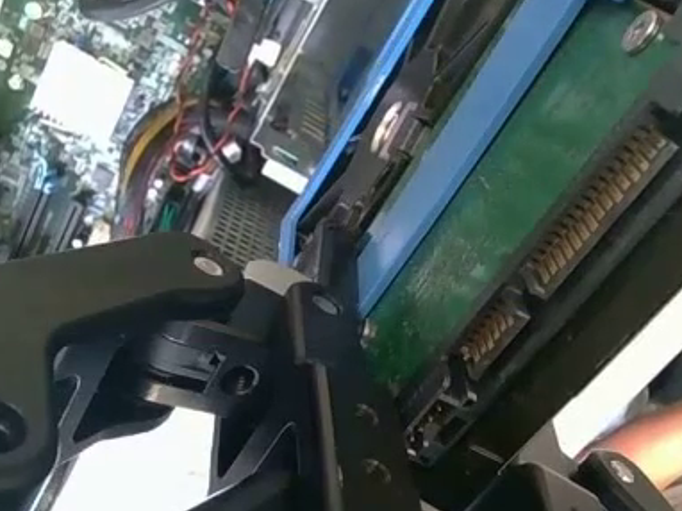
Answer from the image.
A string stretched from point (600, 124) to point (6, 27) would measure 38.4 cm.
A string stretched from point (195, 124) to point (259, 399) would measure 27.9 cm.
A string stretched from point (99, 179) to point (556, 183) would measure 37.7 cm.
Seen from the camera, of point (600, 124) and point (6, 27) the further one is point (6, 27).
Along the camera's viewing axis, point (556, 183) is 10.1 cm out.
